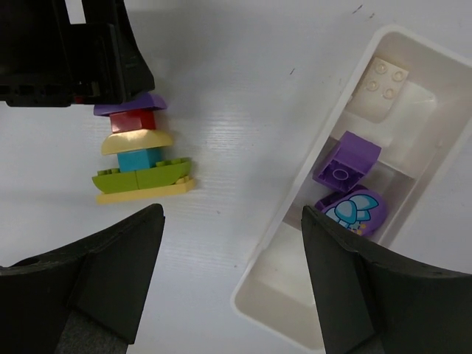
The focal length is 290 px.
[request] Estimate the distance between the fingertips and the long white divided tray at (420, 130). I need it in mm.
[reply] From the end effector fingertips to the long white divided tray at (420, 130) it is 221 mm.
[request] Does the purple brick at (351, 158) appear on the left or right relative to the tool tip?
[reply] Compared with the jaws, the purple brick at (351, 158) is off to the right.
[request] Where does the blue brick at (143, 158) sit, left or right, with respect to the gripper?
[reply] To center on the blue brick at (143, 158), the arm must translate left.
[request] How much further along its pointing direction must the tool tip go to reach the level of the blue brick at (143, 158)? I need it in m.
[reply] Measured along the approach axis, the fingertips are short of the blue brick at (143, 158) by 0.109 m.
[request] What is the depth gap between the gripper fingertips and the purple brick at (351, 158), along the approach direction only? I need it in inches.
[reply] Along the tool axis, the purple brick at (351, 158) sits beyond the tool tip by 3.1 in.
